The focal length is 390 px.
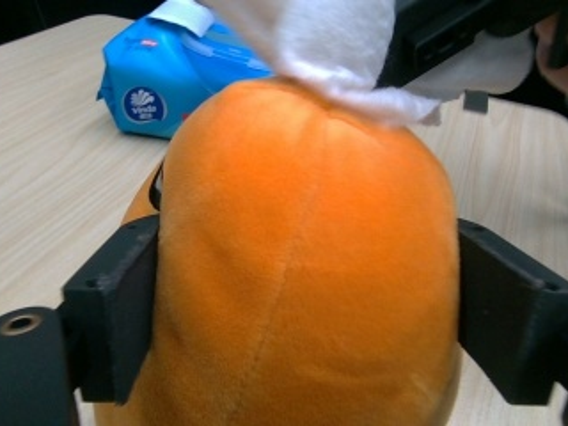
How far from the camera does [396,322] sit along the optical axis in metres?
0.07

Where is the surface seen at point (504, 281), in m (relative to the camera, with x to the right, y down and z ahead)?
(0.041, 0.013, 0.074)

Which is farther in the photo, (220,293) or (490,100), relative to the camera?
(490,100)

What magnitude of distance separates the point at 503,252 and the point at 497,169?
260 mm

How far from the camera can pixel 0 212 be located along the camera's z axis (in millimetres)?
239

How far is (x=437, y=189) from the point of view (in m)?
0.08

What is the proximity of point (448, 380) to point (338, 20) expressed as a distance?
8.4cm

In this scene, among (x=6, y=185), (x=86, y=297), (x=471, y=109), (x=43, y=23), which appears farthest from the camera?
(x=43, y=23)

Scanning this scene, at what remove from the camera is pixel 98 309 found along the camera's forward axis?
0.205ft

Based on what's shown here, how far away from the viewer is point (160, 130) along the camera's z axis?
295 millimetres

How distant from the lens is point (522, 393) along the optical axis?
7.3cm

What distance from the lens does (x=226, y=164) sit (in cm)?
7.2

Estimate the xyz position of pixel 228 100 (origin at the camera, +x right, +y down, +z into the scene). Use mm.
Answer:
(-12, -23, 79)

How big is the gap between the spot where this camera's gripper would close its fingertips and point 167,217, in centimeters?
4.5

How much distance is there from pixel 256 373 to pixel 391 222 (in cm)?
3.7

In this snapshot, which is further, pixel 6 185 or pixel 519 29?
pixel 6 185

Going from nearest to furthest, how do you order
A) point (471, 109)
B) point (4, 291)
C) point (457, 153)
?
point (4, 291), point (457, 153), point (471, 109)

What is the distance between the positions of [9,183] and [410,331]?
0.951 feet

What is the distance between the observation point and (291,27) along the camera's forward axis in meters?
0.10

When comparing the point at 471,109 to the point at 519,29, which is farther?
the point at 471,109

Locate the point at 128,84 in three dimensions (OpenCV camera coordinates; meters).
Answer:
(-0.114, -0.094, 0.276)

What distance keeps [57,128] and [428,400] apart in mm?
341

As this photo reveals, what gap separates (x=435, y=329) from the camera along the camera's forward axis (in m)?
0.08

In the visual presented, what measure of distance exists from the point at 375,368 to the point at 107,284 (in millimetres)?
49

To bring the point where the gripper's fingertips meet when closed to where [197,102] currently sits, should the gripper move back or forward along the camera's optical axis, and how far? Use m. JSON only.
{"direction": "forward", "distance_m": 0.160}

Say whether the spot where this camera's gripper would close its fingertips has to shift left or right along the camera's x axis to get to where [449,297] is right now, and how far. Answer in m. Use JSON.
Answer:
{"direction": "right", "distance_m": 0.030}

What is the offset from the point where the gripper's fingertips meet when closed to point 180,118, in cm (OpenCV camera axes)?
(-8.1, -7.8, 17.0)
